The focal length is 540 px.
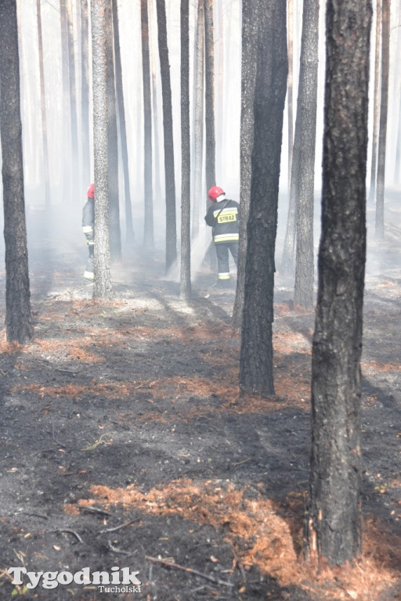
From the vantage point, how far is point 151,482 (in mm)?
4477

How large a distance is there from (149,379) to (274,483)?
308 centimetres

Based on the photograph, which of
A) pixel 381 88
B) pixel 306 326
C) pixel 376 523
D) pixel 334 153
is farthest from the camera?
pixel 381 88

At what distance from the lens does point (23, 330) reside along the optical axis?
28.1ft

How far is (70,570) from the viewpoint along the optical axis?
3346 mm

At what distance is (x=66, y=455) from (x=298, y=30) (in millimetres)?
58503

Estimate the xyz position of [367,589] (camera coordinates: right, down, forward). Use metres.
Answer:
(0.98, 1.70, 3.17)

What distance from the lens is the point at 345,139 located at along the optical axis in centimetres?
305

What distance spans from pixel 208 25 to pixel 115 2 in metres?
6.81

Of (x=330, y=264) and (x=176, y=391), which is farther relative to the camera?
(x=176, y=391)

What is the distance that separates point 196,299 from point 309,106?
483 centimetres

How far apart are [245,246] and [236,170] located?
50564 mm

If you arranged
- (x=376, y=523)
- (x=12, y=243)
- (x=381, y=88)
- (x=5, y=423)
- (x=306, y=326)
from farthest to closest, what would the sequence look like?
(x=381, y=88) > (x=306, y=326) > (x=12, y=243) > (x=5, y=423) > (x=376, y=523)

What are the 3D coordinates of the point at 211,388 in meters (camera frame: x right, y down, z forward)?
(0.13, 1.12, 6.86)

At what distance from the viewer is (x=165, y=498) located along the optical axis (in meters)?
4.20

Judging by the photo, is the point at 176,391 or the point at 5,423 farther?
the point at 176,391

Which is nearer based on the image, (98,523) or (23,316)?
(98,523)

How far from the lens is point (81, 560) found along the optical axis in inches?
135

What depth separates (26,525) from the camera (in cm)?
381

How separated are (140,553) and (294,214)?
44.4 ft

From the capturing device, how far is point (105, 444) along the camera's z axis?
5.25m

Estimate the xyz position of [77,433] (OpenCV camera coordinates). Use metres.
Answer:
(-1.25, 1.36, 5.49)

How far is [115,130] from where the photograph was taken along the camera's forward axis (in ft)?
57.7
